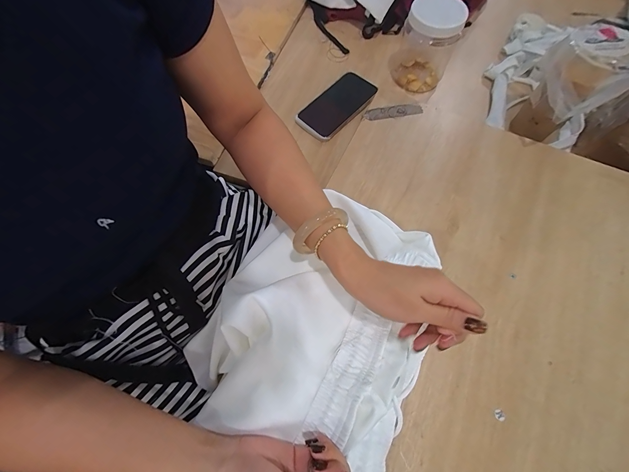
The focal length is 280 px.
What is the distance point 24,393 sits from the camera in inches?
9.93

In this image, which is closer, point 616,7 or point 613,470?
point 613,470

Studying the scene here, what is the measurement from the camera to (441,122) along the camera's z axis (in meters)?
0.469

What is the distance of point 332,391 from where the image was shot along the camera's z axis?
0.304 meters

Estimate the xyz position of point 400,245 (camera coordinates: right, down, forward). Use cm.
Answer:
(10.7, 1.1, 35.0)

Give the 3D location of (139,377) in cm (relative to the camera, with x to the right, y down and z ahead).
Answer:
(-20.9, 17.0, 33.7)

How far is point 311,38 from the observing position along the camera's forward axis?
2.027 ft

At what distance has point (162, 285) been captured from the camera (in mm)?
317

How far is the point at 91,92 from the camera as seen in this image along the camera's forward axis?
11.53 inches

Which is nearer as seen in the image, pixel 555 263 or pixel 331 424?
pixel 331 424

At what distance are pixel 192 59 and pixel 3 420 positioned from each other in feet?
1.128

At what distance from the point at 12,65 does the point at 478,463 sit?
60.2 cm

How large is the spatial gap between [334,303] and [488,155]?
0.346m

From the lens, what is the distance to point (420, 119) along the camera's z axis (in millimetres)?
475

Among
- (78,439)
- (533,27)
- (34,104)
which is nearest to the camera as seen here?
(78,439)

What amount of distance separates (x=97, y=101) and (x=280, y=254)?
258 mm

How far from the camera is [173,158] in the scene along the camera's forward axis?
335 millimetres

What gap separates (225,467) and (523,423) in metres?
0.315

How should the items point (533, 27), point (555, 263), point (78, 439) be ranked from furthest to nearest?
point (533, 27), point (555, 263), point (78, 439)

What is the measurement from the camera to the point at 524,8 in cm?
67.1

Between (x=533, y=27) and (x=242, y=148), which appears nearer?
(x=242, y=148)

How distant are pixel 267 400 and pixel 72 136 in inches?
13.54

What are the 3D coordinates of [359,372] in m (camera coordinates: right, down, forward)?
(0.050, 0.151, 0.312)
